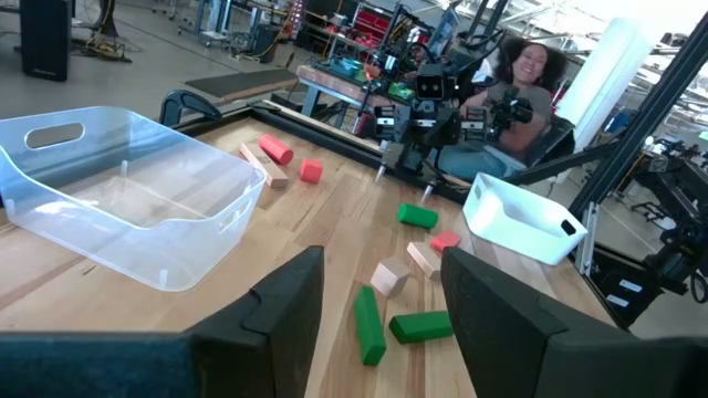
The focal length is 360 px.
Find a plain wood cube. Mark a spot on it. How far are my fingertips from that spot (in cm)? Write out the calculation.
Where the fingertips would meet: at (389, 265), depth: about 11.0 cm
Plain wood cube: at (392, 272), depth: about 40.0 cm
Ahead = object depth - fingertip depth = 40.0 - 11.0 = 29.0 cm
Right of the fingertips: about 3.0 cm
Down from the fingertips: about 5.9 cm
Distance = sqrt(ahead^2 + right^2 + down^2) = sqrt(29.0^2 + 3.0^2 + 5.9^2) = 29.7 cm
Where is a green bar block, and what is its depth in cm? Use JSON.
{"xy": [370, 327], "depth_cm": 32.6}
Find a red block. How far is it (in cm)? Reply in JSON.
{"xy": [311, 167], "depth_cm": 60.2}
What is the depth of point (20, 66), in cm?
283.0
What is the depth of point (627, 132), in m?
0.677
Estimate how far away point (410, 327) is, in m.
0.355
